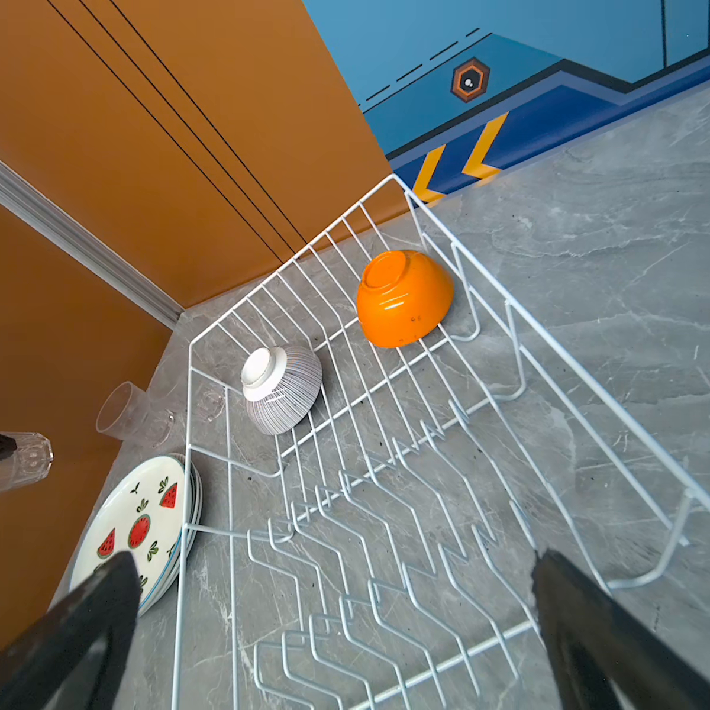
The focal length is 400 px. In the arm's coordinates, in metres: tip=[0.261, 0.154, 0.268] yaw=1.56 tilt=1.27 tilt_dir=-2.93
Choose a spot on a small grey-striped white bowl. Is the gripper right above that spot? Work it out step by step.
Small grey-striped white bowl: at (279, 371)
Where the gripper would land: (561, 665)
Error right in the image ≈ -0.197 m
Error up in the image ≈ 0.261 m
Image right, in the arm's axes = (cos(yaw), sin(yaw)) = (cos(1.56), sin(1.56)) = (0.011, 1.000)
Image up, in the arm's axes = (-sin(yaw), cos(yaw)) = (-1.000, 0.011)
Move = error right × image right + error up × image up = -0.197 × (0.011, 1.000) + 0.261 × (-1.000, 0.011) = (-0.263, -0.194) m
New position = tip + move = (0.261, 0.154) + (-0.263, -0.194) = (-0.002, -0.040) m
Distance to move = √((-0.263)² + (-0.194)²) = 0.327 m
Lined up (within 0.02 m)? 0.327 ≥ 0.02, so no
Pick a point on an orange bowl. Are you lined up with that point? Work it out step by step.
Orange bowl: at (405, 291)
Where the gripper would land: (561, 665)
Error right in the image ≈ -0.033 m
Error up in the image ≈ 0.290 m
Image right, in the arm's axes = (cos(yaw), sin(yaw)) = (cos(1.56), sin(1.56)) = (0.011, 1.000)
Image up, in the arm's axes = (-sin(yaw), cos(yaw)) = (-1.000, 0.011)
Move = error right × image right + error up × image up = -0.033 × (0.011, 1.000) + 0.290 × (-1.000, 0.011) = (-0.290, -0.030) m
New position = tip + move = (0.261, 0.154) + (-0.290, -0.030) = (-0.029, 0.124) m
Distance to move = √((-0.290)² + (-0.030)²) = 0.292 m
Lined up (within 0.02 m)? 0.292 ≥ 0.02, so no
